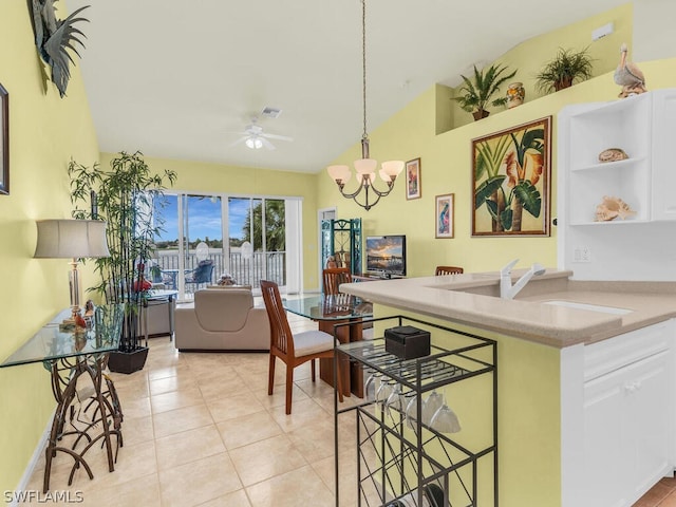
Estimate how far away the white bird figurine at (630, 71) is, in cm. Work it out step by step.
Edge pixels: (621, 46), (637, 94)
Actual size ≈ 29.2 cm
Size in pixels = √((637 - 621)² + (94 - 46)²) = 51 px
Focal length ≈ 360 px
Depth = focal length × actual size / size in pixels = 360 × 29.2 / 51 = 206.1 cm
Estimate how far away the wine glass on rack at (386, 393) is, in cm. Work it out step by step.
Edge pixels: (387, 379), (379, 405)
Actual size ≈ 9.6 cm
Size in pixels = √((387 - 379)² + (405 - 379)²) = 27 px
Depth = focal length × actual size / size in pixels = 360 × 9.6 / 27 = 128.0 cm
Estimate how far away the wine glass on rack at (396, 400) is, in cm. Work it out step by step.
Edge pixels: (396, 384), (396, 412)
Actual size ≈ 9.6 cm
Size in pixels = 412 - 384 = 28 px
Depth = focal length × actual size / size in pixels = 360 × 9.6 / 28 = 123.4 cm
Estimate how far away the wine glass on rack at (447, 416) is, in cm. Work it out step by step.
Edge pixels: (429, 424), (459, 424)
Actual size ≈ 9.7 cm
Size in pixels = 459 - 429 = 30 px
Depth = focal length × actual size / size in pixels = 360 × 9.7 / 30 = 116.4 cm
